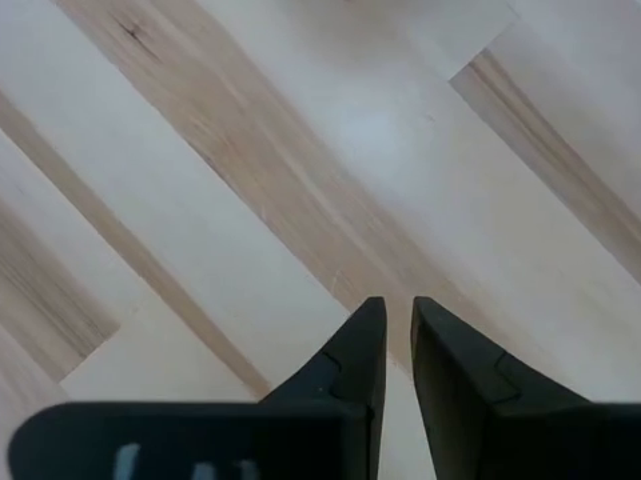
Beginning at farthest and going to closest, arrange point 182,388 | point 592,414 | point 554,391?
point 182,388, point 554,391, point 592,414

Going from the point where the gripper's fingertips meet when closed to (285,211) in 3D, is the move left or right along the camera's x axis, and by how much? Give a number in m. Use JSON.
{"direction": "left", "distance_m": 0.033}

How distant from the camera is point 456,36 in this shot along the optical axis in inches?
6.58

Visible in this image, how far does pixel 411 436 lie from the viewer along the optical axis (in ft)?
0.500

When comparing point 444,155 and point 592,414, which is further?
point 444,155

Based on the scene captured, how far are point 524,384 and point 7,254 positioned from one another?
0.168 m

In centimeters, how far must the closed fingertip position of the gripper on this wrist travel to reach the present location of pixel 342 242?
5.5

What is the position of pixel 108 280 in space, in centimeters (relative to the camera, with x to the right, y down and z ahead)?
(-7.3, 1.4, 15.6)

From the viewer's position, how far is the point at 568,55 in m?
0.167

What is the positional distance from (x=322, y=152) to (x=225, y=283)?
0.194 feet

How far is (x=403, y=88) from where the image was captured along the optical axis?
0.540ft

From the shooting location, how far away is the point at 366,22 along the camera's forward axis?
16.7 centimetres

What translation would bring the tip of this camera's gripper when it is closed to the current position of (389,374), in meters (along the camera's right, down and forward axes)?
(0.004, 0.030, 0.047)

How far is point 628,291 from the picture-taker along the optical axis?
15.8cm

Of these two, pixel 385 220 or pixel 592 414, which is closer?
pixel 592 414

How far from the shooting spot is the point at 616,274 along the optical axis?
0.159m

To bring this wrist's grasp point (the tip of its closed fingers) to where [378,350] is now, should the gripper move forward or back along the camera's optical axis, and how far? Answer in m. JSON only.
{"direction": "back", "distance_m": 0.032}

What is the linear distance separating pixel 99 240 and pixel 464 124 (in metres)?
0.140

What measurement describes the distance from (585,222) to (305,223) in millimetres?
109

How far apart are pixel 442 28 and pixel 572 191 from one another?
0.271 feet

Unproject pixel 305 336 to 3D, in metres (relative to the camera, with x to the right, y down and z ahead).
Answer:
(-0.005, 0.034, 0.155)

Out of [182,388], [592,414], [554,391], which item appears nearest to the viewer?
[592,414]

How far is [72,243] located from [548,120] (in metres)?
0.183

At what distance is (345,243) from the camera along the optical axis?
159 millimetres

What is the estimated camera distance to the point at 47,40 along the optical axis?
6.47 inches

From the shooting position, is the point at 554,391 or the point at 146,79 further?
the point at 146,79

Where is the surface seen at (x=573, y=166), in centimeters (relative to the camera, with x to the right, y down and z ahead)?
(10.1, -2.9, 16.3)
